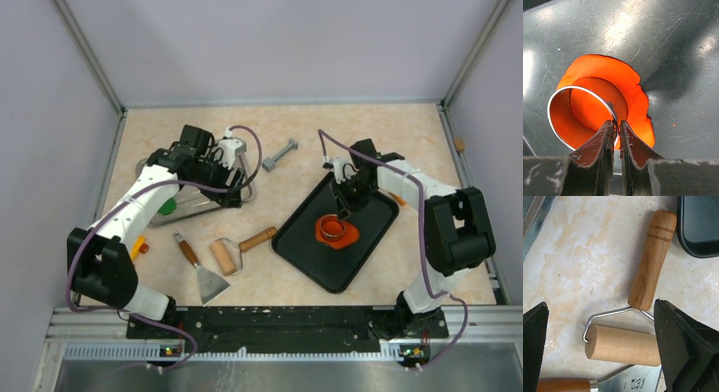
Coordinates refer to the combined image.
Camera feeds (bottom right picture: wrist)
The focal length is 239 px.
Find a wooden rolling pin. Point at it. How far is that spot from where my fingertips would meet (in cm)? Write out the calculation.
Where the fingertips would meet: pixel (604, 306), depth ≈ 14.9 cm
Wooden rolling pin: pixel (624, 345), depth ≈ 28.0 cm
Ahead = object depth - fingertip depth = 28.0 - 14.9 = 13.1 cm
Right of the fingertips ≈ 2.4 cm
Down from the fingertips ≈ 6.2 cm
Straight-line distance = √(ahead² + right² + down²) = √(13.1² + 2.4² + 6.2²) = 14.7 cm
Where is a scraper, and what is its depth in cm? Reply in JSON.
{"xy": [627, 386], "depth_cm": 33.7}
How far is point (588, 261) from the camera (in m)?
0.28
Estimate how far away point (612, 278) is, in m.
0.29
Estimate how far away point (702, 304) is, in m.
0.34
